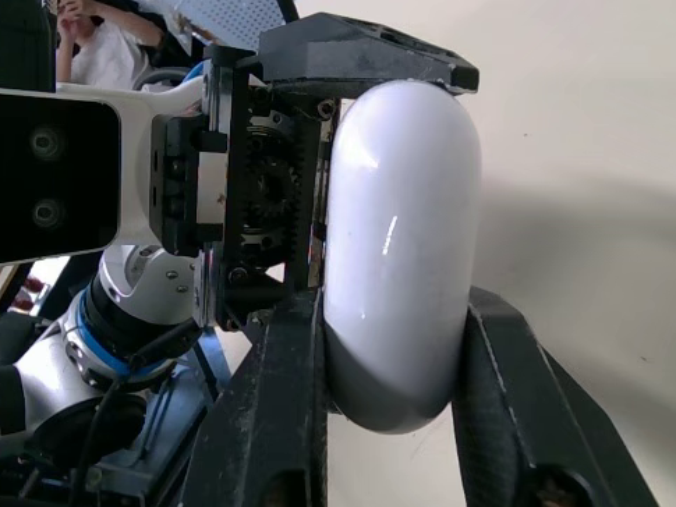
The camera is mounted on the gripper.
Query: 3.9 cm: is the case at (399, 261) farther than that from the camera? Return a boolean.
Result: True
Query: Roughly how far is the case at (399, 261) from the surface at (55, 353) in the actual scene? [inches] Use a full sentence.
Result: As the crow flies, the case at (399, 261) to the surface at (55, 353) is 11.5 in.
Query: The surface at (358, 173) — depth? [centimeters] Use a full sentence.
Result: The surface at (358, 173) is at a depth of 7.3 cm.
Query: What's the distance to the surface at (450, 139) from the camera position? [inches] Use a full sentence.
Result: The camera sees the surface at (450, 139) at a depth of 2.8 in.
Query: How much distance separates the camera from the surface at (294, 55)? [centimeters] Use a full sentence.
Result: The distance between the lens and the surface at (294, 55) is 11.2 cm.
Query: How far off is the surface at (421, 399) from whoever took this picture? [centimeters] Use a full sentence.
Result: The z-distance from the camera to the surface at (421, 399) is 7.5 cm.
